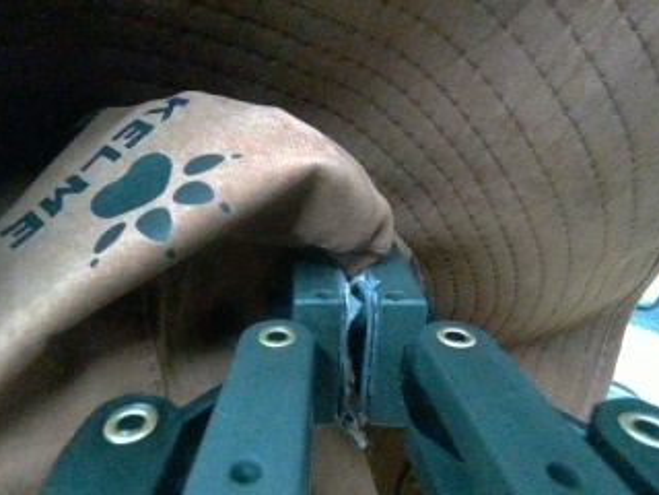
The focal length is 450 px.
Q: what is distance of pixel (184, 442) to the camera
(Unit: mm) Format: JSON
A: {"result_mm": 60}
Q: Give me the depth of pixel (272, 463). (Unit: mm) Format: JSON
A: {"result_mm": 51}
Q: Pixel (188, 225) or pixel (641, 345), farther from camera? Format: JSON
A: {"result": "pixel (641, 345)"}
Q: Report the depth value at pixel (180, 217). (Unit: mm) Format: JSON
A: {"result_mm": 74}
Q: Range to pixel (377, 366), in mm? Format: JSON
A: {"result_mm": 88}
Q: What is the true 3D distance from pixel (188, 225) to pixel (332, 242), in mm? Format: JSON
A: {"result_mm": 31}
